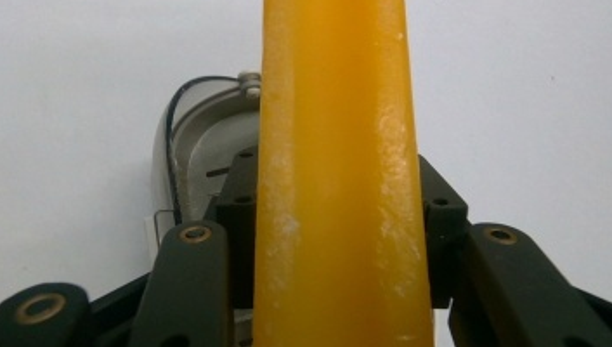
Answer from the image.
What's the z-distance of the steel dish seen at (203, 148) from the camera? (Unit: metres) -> 0.151
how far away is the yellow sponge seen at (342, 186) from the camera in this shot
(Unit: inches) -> 2.9
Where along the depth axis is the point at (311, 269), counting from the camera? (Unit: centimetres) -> 7.0
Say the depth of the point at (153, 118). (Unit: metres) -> 0.176
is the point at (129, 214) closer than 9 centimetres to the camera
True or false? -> False
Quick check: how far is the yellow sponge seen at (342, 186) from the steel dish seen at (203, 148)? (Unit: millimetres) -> 92
